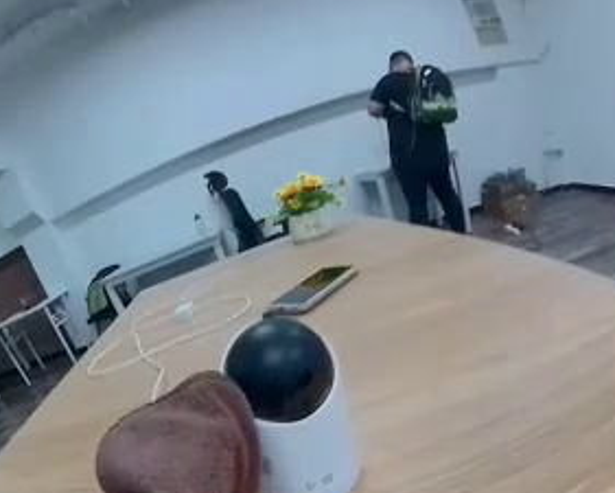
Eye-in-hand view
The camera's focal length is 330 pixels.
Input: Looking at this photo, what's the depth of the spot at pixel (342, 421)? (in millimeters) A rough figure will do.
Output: 177
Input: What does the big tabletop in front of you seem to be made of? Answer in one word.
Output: Wood
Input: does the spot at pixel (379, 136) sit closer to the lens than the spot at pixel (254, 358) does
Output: No
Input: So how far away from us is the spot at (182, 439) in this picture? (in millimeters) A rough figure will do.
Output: 81
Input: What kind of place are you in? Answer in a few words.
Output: An office-like room
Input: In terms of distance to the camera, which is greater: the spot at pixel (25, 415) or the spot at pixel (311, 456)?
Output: spot at pixel (25, 415)
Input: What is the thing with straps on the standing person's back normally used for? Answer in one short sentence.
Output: It is used for carrying belongings.
